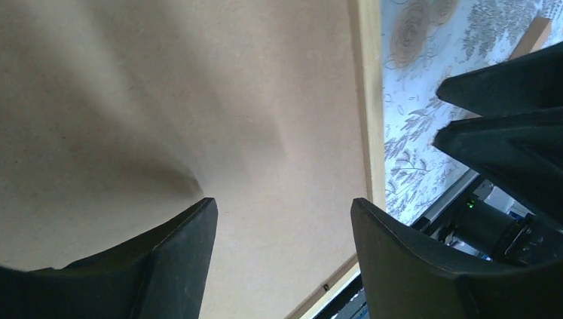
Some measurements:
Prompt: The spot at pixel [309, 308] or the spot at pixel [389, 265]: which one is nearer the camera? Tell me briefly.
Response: Pretty sure it's the spot at pixel [389, 265].

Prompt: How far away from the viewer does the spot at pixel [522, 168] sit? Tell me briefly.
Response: Approximately 15.9 centimetres.

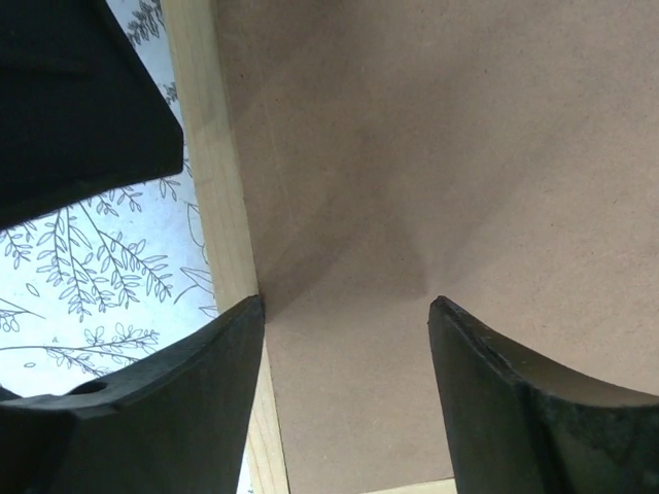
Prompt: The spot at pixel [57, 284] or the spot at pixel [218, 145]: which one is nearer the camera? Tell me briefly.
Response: Pretty sure it's the spot at pixel [218, 145].

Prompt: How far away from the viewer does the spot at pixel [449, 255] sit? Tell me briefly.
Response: Approximately 15.4 centimetres.

